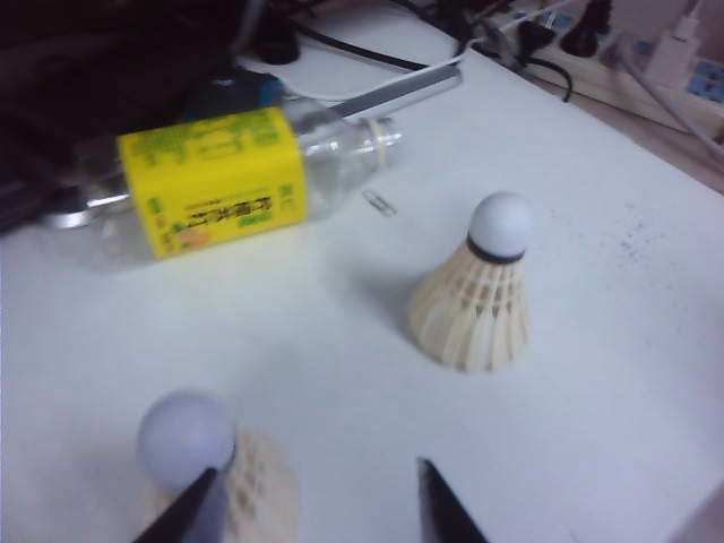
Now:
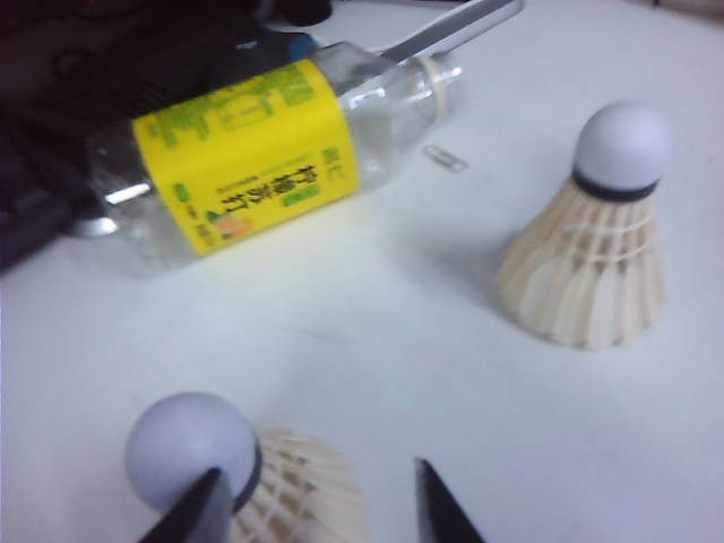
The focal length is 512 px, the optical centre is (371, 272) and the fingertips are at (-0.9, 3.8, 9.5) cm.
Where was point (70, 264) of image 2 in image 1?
[35, 251]
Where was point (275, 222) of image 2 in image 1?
[229, 238]
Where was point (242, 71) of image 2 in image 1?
[217, 105]
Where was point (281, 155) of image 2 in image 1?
[244, 185]
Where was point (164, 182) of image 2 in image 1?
[141, 195]
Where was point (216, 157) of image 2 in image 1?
[189, 180]
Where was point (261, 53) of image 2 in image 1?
[234, 89]
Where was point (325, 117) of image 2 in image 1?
[285, 158]
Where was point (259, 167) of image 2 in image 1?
[224, 193]
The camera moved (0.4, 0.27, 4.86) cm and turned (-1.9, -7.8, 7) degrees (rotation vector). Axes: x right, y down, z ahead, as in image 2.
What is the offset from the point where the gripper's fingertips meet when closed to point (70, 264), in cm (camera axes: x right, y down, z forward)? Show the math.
In image 1: (35, 251)
Lens distortion: small
Corrected for the turn = (35, 251) rotated by (1.9, 7.8, -7) degrees = (126, 270)
Parallax in x = 126 - 70 = 56 px
Pixels from centre = 126 - 371 = -245 px
Depth = (focal length * move right - pixels from centre * move ahead) / parallax = (512 * 0.4 - (-245) * 4.86) / 56 = (204.8 - (-1190.7)) / 56 = 1395.5 / 56 = 24.9 cm
Right of the camera = (x - centre x) * depth / focal length = (70 - 371) * 24.9 / 512 = -14.6 cm
Down from the camera = (y - centre y) * depth / focal length = (264 - 272) * 24.9 / 512 = -0.4 cm
From the fingertips = (right, down, depth) - fingertips = (-14.6, -0.4, 24.9) - (-0.9, 3.8, 9.5) = (-13.7, -4.2, 15.4) cm
Is that point where the fingertips would close? no
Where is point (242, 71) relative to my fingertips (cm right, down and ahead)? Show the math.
In image 1: (217, 105)
Lens distortion: small
Corrected for the turn = (217, 105) rotated by (1.9, 7.8, -7) degrees = (270, 107)
Parallax in y = 107 - 71 = 36 px
Pixels from centre = 107 - 272 = -165 px
Depth = (focal length * move down - pixels from centre * move ahead) / parallax = (512 * 0.27 - (-165) * 4.86) / 36 = (138.24 - (-801.9)) / 36 = 940.14 / 36 = 26.1 cm
Right of the camera = (x - centre x) * depth / focal length = (242 - 371) * 26.1 / 512 = -6.6 cm
Down from the camera = (y - centre y) * depth / focal length = (71 - 272) * 26.1 / 512 = -10.2 cm
From the fingertips = (right, down, depth) - fingertips = (-6.6, -10.2, 26.1) - (-0.9, 3.8, 9.5) = (-5.7, -14.0, 16.6) cm
Is that point where the fingertips would close? no
